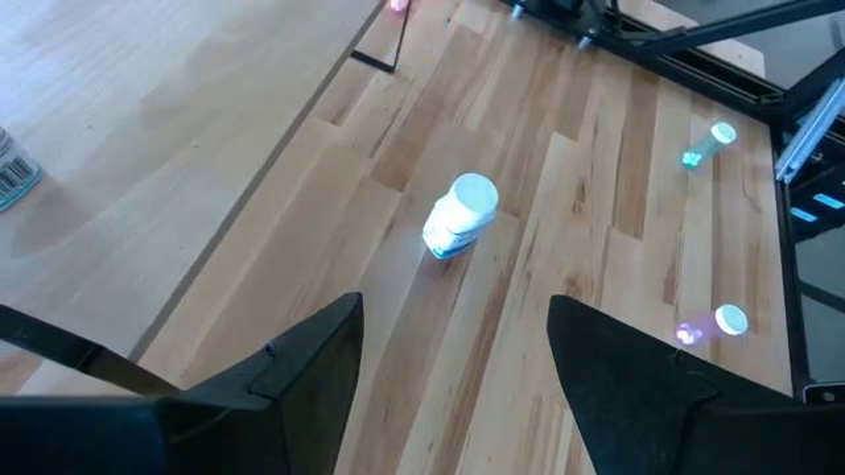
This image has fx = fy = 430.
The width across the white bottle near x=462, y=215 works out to 4.5 cm.
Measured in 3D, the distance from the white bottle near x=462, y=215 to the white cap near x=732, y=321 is 26.4 cm.
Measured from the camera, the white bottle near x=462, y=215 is 34.6 cm away.
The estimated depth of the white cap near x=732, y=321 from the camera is 37.9 cm.
